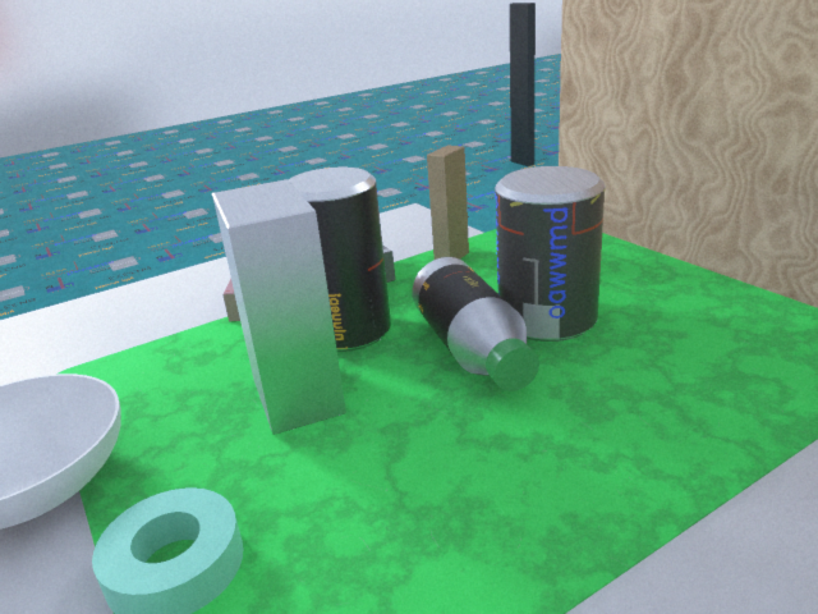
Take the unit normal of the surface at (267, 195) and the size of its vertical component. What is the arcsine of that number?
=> 90°
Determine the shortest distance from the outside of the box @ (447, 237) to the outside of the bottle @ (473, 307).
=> 9.1 centimetres
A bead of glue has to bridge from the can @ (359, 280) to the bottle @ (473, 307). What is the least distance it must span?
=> 1.8 centimetres
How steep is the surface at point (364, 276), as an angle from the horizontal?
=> 90°
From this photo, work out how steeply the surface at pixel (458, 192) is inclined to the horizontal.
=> 90°
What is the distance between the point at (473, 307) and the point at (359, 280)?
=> 8.6 centimetres
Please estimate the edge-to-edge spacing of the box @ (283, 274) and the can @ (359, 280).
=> 1.3 centimetres
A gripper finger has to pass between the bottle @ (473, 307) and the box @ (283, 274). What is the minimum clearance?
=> 7.6 centimetres
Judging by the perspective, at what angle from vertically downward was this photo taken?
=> 63°
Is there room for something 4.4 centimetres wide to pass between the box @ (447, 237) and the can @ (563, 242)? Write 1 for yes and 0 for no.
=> 1
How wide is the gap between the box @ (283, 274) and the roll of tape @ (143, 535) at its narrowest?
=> 6.9 centimetres
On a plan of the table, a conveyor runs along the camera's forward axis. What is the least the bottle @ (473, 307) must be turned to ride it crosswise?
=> 72°
